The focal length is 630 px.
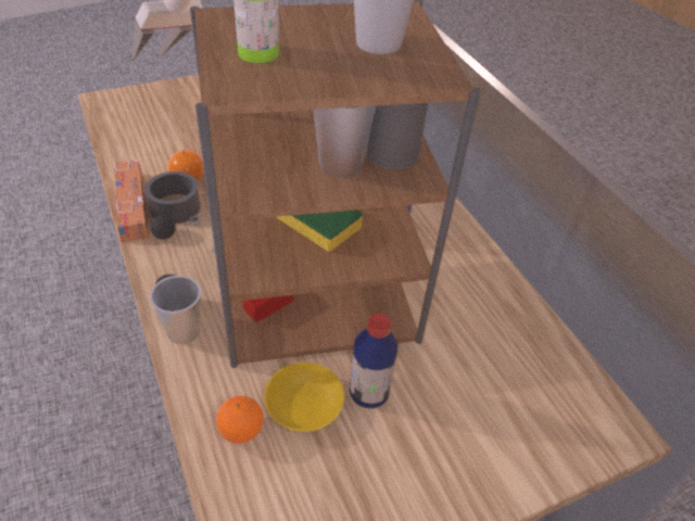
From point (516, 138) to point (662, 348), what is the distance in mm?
444

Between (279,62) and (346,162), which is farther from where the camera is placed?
(346,162)

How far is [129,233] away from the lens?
108.3cm

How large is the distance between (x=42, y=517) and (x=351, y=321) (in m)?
0.891

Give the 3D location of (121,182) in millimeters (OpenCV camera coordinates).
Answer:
(-415, -142, 1147)

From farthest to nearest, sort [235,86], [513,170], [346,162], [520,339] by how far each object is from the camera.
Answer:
[513,170] → [520,339] → [346,162] → [235,86]

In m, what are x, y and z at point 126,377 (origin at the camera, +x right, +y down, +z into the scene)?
(-0.569, 0.301, 1.612)

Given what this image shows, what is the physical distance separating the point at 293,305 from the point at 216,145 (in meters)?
0.302

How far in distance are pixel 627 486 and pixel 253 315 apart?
736 millimetres

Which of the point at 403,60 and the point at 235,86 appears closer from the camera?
the point at 235,86

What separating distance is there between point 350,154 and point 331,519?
449mm

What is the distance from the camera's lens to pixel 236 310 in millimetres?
984

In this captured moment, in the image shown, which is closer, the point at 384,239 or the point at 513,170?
the point at 384,239

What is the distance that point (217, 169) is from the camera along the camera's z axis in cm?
77.4

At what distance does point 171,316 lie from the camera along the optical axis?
0.885 m

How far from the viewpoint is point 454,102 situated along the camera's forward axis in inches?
51.62

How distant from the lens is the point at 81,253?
190.9cm

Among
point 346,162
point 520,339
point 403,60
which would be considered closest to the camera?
point 403,60

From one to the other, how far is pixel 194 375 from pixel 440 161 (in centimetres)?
78.2

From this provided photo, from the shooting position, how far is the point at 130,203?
3.639 ft

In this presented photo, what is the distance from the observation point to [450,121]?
134.6cm

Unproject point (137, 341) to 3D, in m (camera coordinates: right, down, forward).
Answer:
(-0.568, 0.219, 1.692)

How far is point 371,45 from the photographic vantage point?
27.63 inches
